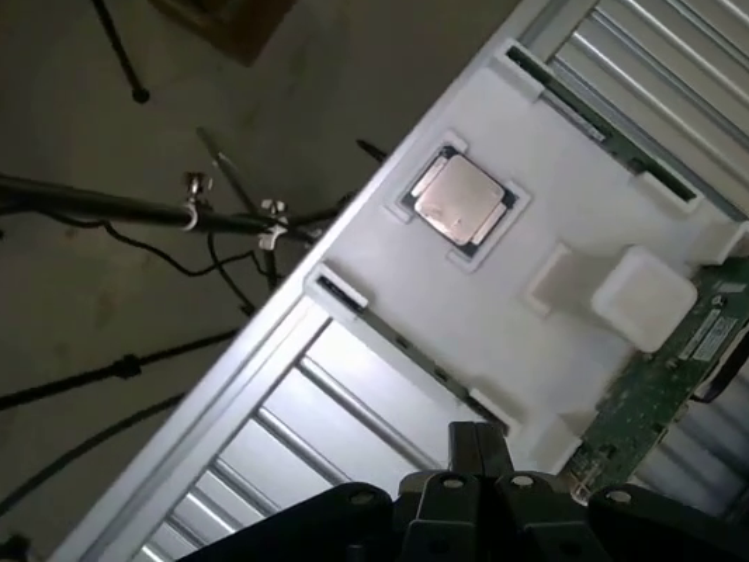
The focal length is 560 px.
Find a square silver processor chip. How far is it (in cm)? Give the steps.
Pixel: (458, 200)
Opposite edges: (424, 172), (494, 227)
Span in pixels = sqrt((494 - 424)^2 + (227 - 172)^2) = 89 px
Actual span ≈ 5.1 cm
Depth = focal length * actual span / span in pixels = 560 * 5.1 / 89 = 32.1 cm
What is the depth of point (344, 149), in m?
1.183
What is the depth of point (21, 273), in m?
1.170
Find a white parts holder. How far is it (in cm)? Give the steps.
Pixel: (627, 291)
Opposite edges: (601, 324), (630, 246)
Span in pixels = sqrt((630 - 601)^2 + (324 - 246)^2) = 83 px
Actual span ≈ 2.9 cm
Depth = focal length * actual span / span in pixels = 560 * 2.9 / 83 = 19.6 cm
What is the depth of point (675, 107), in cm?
34.4
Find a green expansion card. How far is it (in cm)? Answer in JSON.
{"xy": [742, 294], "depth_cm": 27.1}
